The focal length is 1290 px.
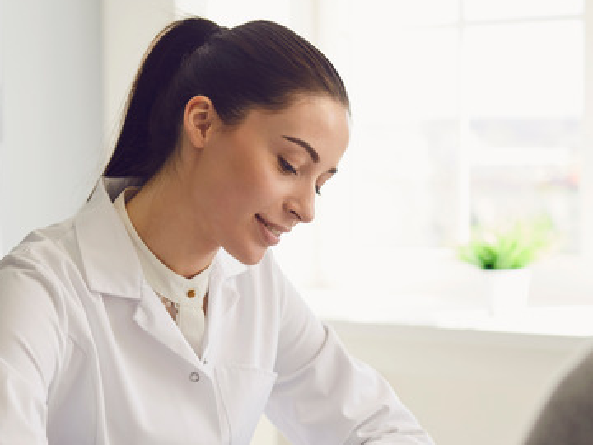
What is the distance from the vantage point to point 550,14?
3016 mm

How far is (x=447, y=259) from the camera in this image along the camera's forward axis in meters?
3.19

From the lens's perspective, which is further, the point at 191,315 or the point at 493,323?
the point at 493,323

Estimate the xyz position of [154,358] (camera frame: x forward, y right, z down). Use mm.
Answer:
(1686, -185, 177)

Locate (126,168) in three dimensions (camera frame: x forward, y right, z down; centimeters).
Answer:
(182, -24, -7)

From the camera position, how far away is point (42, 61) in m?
3.16

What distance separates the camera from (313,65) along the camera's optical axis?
169cm

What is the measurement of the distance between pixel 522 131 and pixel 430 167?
27cm

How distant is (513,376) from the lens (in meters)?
2.70

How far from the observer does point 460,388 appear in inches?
110

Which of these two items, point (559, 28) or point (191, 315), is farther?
point (559, 28)

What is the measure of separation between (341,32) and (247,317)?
1614mm

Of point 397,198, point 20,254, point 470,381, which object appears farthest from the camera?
point 397,198

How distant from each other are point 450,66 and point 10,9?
1.06 metres

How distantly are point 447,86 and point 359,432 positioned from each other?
149 cm

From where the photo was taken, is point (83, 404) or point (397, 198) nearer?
point (83, 404)

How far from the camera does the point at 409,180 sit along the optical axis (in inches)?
128

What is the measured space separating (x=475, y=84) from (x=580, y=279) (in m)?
0.54

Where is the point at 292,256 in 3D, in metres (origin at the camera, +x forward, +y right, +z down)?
(3.28, -0.01, 0.09)

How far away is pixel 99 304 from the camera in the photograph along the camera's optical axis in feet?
5.40

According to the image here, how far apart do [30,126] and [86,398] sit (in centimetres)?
162

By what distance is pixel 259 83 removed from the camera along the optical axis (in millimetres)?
1662

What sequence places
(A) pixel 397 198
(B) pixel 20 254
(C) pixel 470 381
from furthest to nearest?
(A) pixel 397 198
(C) pixel 470 381
(B) pixel 20 254
